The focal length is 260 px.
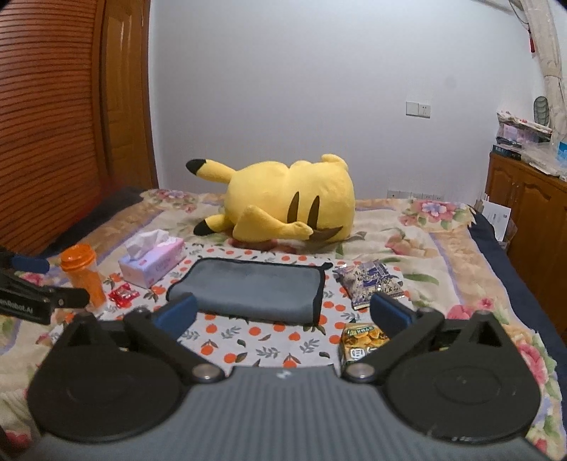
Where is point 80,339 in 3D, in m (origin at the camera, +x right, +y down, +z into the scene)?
(-0.069, 0.036, 0.063)

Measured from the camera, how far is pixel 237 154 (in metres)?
1.799

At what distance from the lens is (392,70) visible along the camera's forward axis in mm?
1331

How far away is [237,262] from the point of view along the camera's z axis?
610 millimetres

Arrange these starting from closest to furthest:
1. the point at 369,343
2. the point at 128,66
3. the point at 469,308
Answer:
the point at 369,343
the point at 469,308
the point at 128,66

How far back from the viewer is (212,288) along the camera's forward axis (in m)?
0.509

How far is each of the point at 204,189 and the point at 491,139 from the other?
7.200ft

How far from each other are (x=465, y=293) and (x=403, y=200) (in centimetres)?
54.8

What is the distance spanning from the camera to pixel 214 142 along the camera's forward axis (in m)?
1.796

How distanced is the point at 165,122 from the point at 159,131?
0.089 meters

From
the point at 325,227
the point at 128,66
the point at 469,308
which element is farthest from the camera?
the point at 128,66

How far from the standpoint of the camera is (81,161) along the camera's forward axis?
77.3 centimetres

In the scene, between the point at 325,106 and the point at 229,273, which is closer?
the point at 229,273

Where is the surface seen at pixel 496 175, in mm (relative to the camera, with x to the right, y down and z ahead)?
(1417, -378, 1300)

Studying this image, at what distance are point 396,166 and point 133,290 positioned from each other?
1633 mm

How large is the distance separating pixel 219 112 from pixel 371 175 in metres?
1.142

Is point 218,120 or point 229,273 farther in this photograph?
point 218,120

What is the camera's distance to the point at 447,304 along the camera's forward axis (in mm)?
476

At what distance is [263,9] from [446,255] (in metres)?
1.816

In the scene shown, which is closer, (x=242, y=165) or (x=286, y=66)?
(x=286, y=66)

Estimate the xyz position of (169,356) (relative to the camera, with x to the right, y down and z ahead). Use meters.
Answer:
(-0.031, 0.033, 0.060)

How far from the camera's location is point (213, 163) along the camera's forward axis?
0.754 meters

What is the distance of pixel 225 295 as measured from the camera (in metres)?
0.483
